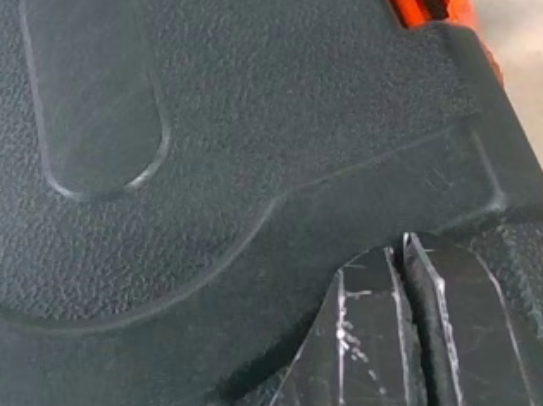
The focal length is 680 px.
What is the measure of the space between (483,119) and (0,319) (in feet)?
0.25

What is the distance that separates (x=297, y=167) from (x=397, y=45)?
0.03m

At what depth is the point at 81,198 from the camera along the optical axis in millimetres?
109

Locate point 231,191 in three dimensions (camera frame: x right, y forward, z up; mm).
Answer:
(-6, 104, 2)

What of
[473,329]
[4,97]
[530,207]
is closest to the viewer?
[473,329]

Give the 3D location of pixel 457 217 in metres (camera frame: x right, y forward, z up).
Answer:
(0.026, 0.092, -0.002)

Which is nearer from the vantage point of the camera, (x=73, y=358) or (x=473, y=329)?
(x=473, y=329)

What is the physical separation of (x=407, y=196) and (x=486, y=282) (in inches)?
0.82

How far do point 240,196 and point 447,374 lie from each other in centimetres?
4.9

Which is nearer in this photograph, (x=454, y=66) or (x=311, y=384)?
(x=311, y=384)

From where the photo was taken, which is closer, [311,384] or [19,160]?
[311,384]

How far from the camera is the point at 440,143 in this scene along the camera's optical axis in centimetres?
9.9

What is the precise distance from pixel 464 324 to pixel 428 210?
2.8 centimetres

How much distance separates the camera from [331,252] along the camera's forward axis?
0.09m

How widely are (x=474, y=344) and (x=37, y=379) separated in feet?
0.20

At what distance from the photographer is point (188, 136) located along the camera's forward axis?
0.362 ft

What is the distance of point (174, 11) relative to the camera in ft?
0.40

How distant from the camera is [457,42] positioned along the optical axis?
0.11 metres

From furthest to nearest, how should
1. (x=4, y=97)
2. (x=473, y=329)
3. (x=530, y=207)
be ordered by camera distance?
(x=4, y=97) > (x=530, y=207) > (x=473, y=329)

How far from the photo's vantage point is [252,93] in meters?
0.11

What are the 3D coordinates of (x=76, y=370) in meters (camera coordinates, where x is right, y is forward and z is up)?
(-0.026, 0.093, -0.023)

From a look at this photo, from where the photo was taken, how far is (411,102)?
0.10 meters

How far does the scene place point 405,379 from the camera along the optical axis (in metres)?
0.06
